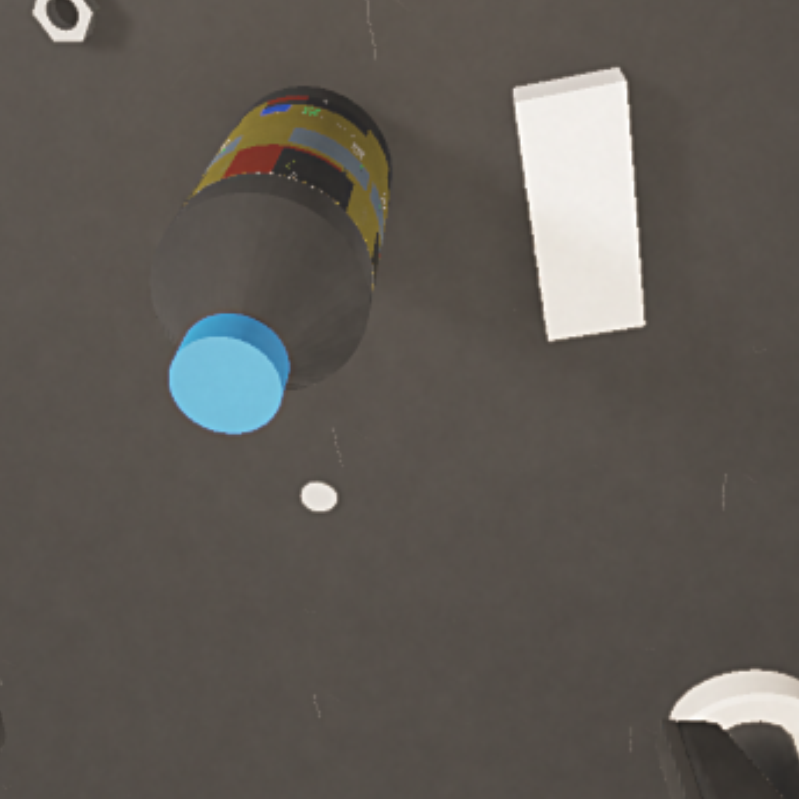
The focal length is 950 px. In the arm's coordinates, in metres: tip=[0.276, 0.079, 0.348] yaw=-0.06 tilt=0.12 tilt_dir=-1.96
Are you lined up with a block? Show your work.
Block: at (581, 200)
Where the gripper would land: (413, 137)
Gap right in the image ≈ 0.068 m
Gap up in the image ≈ -0.017 m
Image right, in the arm's axes = (cos(yaw), sin(yaw)) = (cos(-0.06), sin(-0.06)) = (0.998, -0.060)
Image up, in the arm's axes = (-sin(yaw), cos(yaw)) = (0.060, 0.998)
Move = gap right * image right + gap up * image up = 0.068 * (0.998, -0.060) + (-0.017) * (0.060, 0.998) = (0.067, -0.021) m
New position = tip + move = (0.276, 0.079) + (0.067, -0.021) = (0.343, 0.058) m
Distance to move = sqrt(0.067^2 + (-0.021)^2) = 0.070 m
Lined up (within 0.02 m)? 0.070 >= 0.02, so no
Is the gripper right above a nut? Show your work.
Nut: at (52, 17)
Where the gripper would land: (413, 137)
Gap right in the image ≈ -0.138 m
Gap up in the image ≈ 0.043 m
Image right, in the arm's axes = (cos(yaw), sin(yaw)) = (cos(-0.06), sin(-0.06)) = (0.998, -0.060)
Image up, in the arm's axes = (-sin(yaw), cos(yaw)) = (0.060, 0.998)
Move = gap right * image right + gap up * image up = -0.138 * (0.998, -0.060) + 0.043 * (0.060, 0.998) = (-0.135, 0.051) m
New position = tip + move = (0.276, 0.079) + (-0.135, 0.051) = (0.141, 0.130) m
Distance to move = sqrt((-0.135)^2 + 0.051^2) = 0.144 m
Lined up (within 0.02 m)? 0.144 >= 0.02, so no
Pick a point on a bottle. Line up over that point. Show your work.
Bottle: at (272, 256)
Where the gripper would land: (413, 137)
Gap right in the image ≈ -0.034 m
Gap up in the image ≈ 0.007 m, ignoring height (the point only appears below the landing spot because of the viewpoint)
Image right, in the arm's axes = (cos(yaw), sin(yaw)) = (cos(-0.06), sin(-0.06)) = (0.998, -0.060)
Image up, in the arm's axes = (-sin(yaw), cos(yaw)) = (0.060, 0.998)
Move = gap right * image right + gap up * image up = -0.034 * (0.998, -0.060) + 0.007 * (0.060, 0.998) = (-0.034, 0.009) m
New position = tip + move = (0.276, 0.079) + (-0.034, 0.009) = (0.242, 0.088) m
Distance to move = sqrt((-0.034)^2 + 0.009^2) = 0.035 m
Already lined up (within 0.02 m)? 0.035 >= 0.02, so no
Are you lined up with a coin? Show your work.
Coin: at (319, 495)
Where the gripper would land: (413, 137)
Gap right in the image ≈ -0.046 m
Gap up in the image ≈ -0.185 m
Image right, in the arm's axes = (cos(yaw), sin(yaw)) = (cos(-0.06), sin(-0.06)) = (0.998, -0.060)
Image up, in the arm's axes = (-sin(yaw), cos(yaw)) = (0.060, 0.998)
Move = gap right * image right + gap up * image up = -0.046 * (0.998, -0.060) + (-0.185) * (0.060, 0.998) = (-0.057, -0.182) m
New position = tip + move = (0.276, 0.079) + (-0.057, -0.182) = (0.219, -0.103) m
Distance to move = sqrt((-0.057)^2 + (-0.182)^2) = 0.191 m
Lined up (within 0.02 m)? 0.191 >= 0.02, so no
